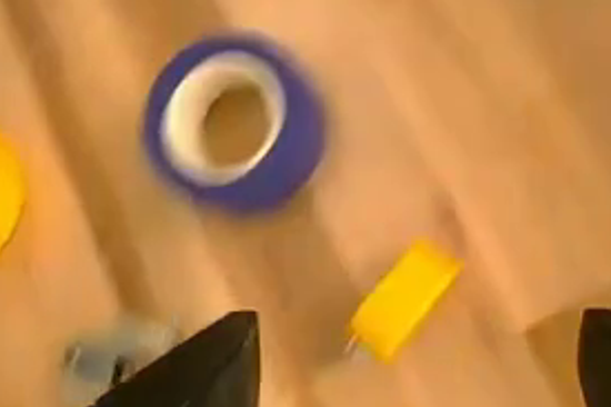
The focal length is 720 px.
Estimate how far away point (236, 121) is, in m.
0.280
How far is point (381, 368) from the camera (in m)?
0.257
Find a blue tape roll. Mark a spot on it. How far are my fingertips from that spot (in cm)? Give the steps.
Where the fingertips would meet: pixel (432, 336), depth: about 10.9 cm
Blue tape roll: pixel (227, 61), depth: about 25.6 cm
Forward = object depth - fingertip depth = 25.6 - 10.9 = 14.7 cm
Right of the fingertips: about -5.9 cm
Down from the fingertips: about -7.3 cm
Straight-line distance = sqrt(forward^2 + right^2 + down^2) = sqrt(14.7^2 + (-5.9)^2 + (-7.3)^2) = 17.4 cm
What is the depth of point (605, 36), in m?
0.253
